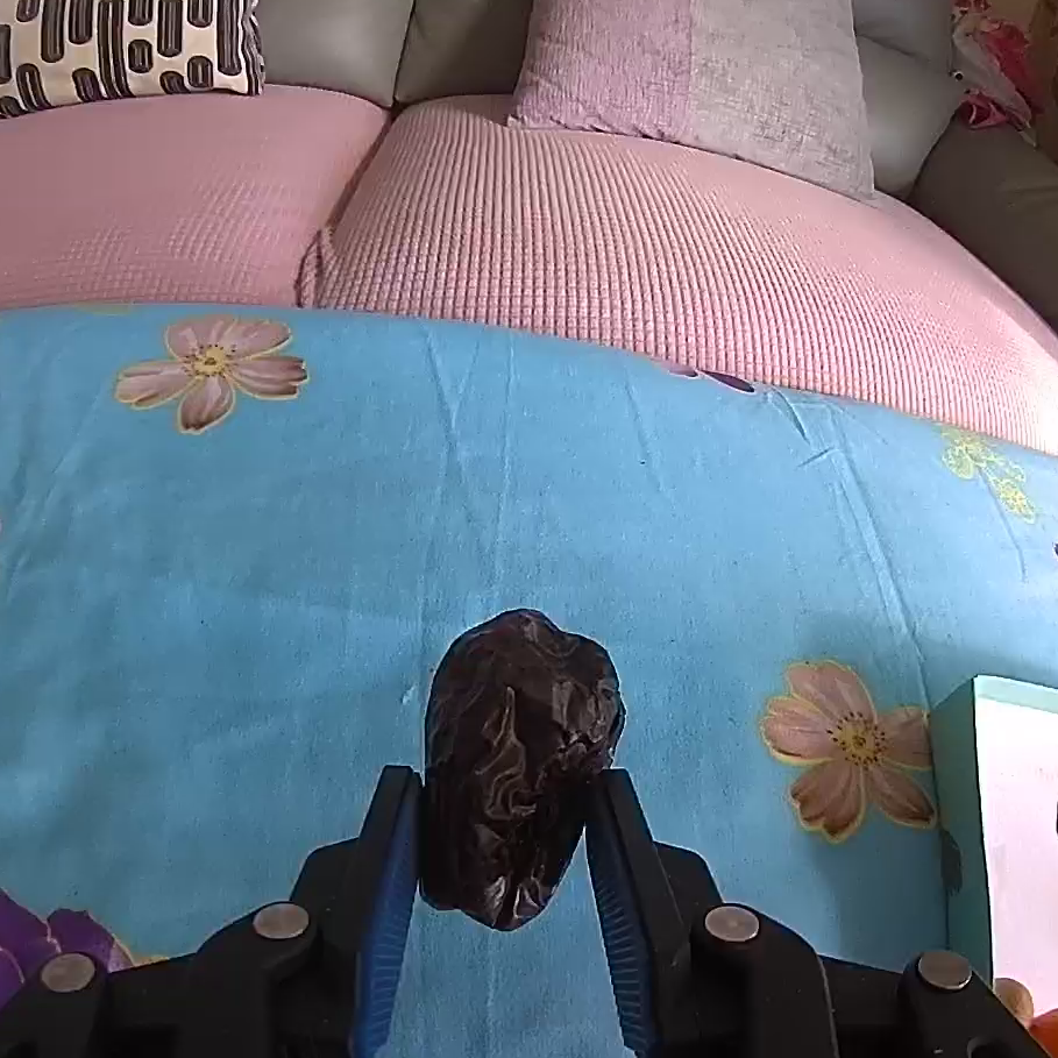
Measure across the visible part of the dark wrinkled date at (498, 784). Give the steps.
True size ~ 5.2 cm
Opposite edges: (452, 910), (557, 627)
Size in pixels = sqrt((557 - 452)**2 + (910 - 627)**2) = 302 px
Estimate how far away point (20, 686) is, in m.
0.197
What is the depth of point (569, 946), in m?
0.185
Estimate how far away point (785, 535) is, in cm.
29.6
